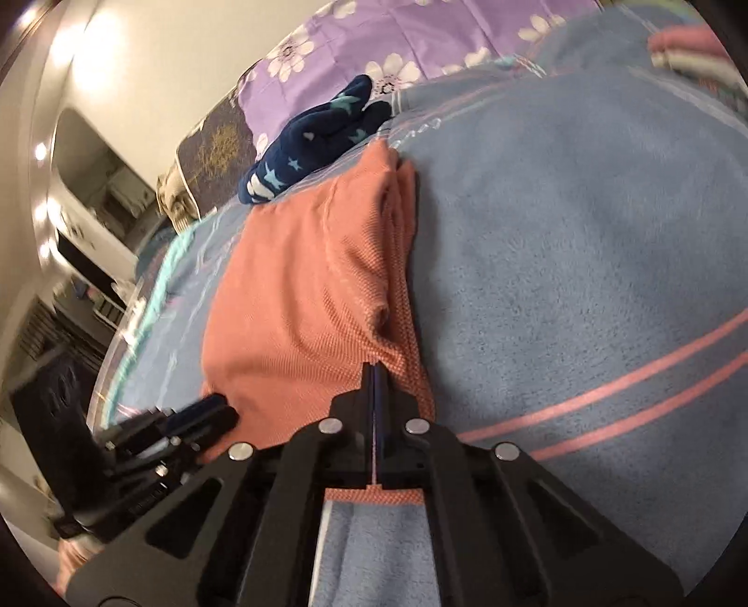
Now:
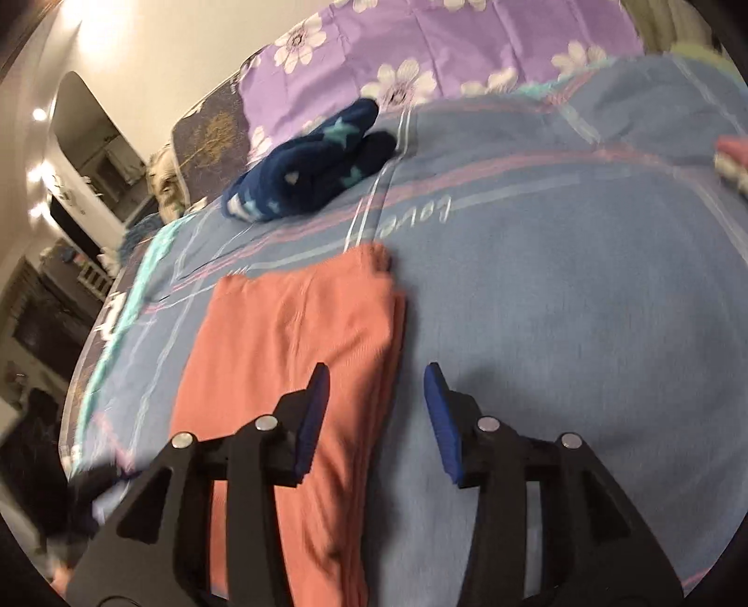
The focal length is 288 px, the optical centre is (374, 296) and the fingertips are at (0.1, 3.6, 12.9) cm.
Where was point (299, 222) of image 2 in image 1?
[319, 173]
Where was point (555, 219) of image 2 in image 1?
[530, 108]
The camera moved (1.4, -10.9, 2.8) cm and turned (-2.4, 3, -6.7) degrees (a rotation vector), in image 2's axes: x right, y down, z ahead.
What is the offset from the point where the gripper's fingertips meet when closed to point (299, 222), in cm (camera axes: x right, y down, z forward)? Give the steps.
Same point in image 1: (319, 173)
Lens distortion: too large to triangulate
Depth ≈ 33.1 cm
Right of the camera ≈ -9.0 cm
Down from the camera ≈ -8.8 cm
Offset = (right, down, depth) − fingertips = (-9.0, -8.8, 33.1) − (0.1, 3.6, 12.9) = (-9.1, -12.4, 20.2) cm
Between the fingers? no
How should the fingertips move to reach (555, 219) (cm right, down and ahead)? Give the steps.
Same point in image 1: (530, 108)
Lens distortion: too large to triangulate
Depth ≈ 15.5 cm
Right of the camera ≈ 11.7 cm
Down from the camera ≈ -5.0 cm
Offset = (right, down, depth) − fingertips = (11.7, -5.0, 15.5) − (0.1, 3.6, 12.9) = (11.6, -8.6, 2.6) cm
Between the fingers? no
